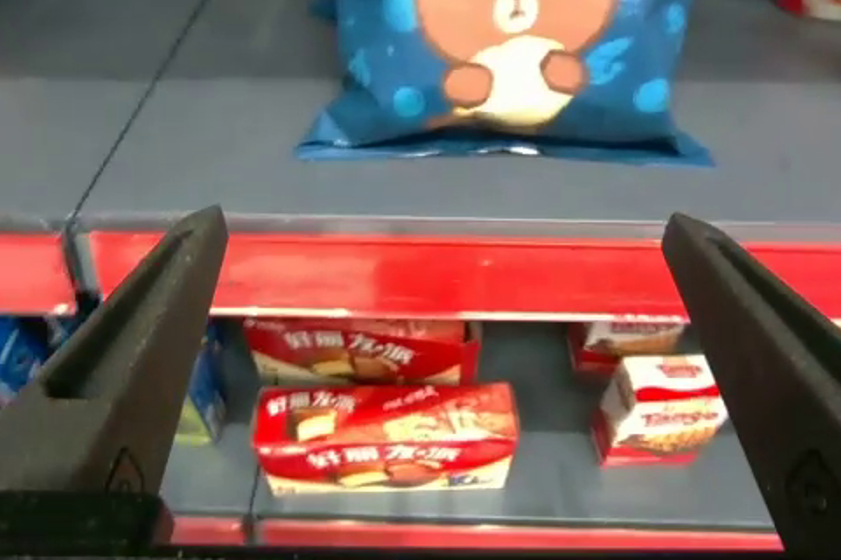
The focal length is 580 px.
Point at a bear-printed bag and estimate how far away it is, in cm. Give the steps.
Location: (513, 27)
Edge pixels: (340, 47), (681, 47)
Size in the image = 681 - 340 = 341 px
Actual size ~ 17.7 cm
Depth = focal length * actual size / size in the image = 580 * 17.7 / 341 = 30.1 cm
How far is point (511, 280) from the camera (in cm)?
27.9
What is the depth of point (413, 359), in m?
0.61
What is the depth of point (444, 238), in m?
0.28
